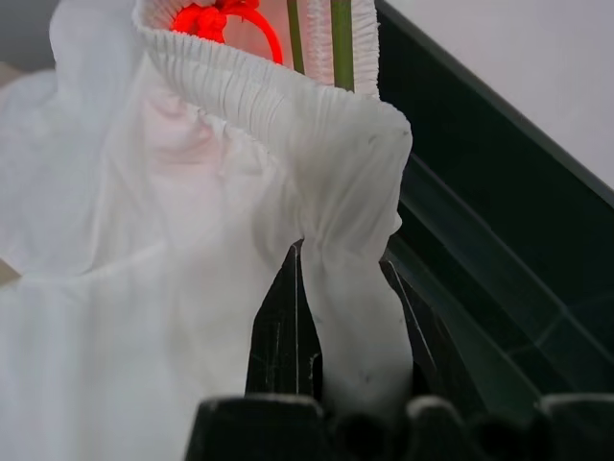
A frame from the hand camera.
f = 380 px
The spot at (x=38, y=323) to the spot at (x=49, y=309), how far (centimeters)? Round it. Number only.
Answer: 1
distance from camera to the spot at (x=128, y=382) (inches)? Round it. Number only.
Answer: 9
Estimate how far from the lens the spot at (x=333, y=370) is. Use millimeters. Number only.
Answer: 63
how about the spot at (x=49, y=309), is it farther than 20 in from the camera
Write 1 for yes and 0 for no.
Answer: 0
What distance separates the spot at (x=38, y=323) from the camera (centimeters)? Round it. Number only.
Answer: 23
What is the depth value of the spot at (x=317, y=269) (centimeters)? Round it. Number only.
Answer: 7
